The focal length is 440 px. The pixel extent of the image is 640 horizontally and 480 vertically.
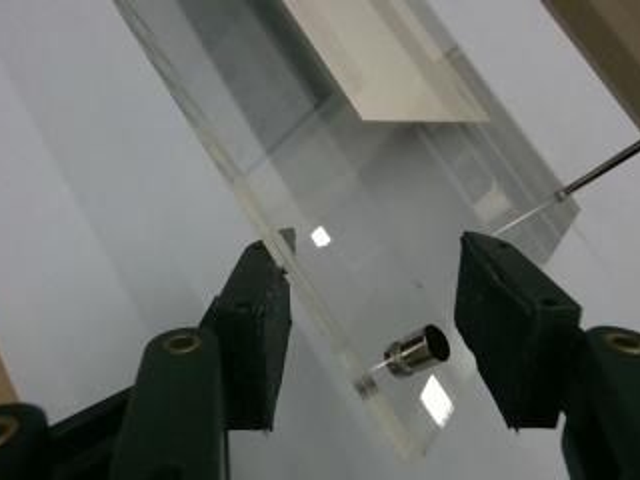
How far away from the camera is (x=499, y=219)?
0.21 meters

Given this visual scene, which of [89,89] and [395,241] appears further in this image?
[395,241]

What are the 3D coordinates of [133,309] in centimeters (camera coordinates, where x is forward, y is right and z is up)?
(12.5, -5.3, -2.0)

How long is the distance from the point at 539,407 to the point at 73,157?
5.53 inches

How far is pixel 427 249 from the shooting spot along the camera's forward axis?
0.18 m

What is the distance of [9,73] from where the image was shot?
13.8 centimetres

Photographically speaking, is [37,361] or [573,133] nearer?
[37,361]

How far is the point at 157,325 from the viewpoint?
0.13m

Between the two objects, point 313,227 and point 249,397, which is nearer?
point 249,397

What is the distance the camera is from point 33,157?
13.0 cm

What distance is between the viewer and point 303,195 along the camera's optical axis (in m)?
0.17

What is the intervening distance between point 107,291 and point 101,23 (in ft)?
0.34

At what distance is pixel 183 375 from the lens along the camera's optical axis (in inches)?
2.39

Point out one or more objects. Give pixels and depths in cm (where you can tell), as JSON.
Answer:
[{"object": "short metal sleeve", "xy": [419, 351]}, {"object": "slanted pin", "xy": [617, 159], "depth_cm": 24.4}]

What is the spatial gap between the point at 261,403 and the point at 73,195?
94 mm

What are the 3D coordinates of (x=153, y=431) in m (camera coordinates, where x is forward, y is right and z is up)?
(0.051, -0.019, -0.022)

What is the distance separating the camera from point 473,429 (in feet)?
0.51

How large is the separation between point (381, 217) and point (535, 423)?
11.3 centimetres
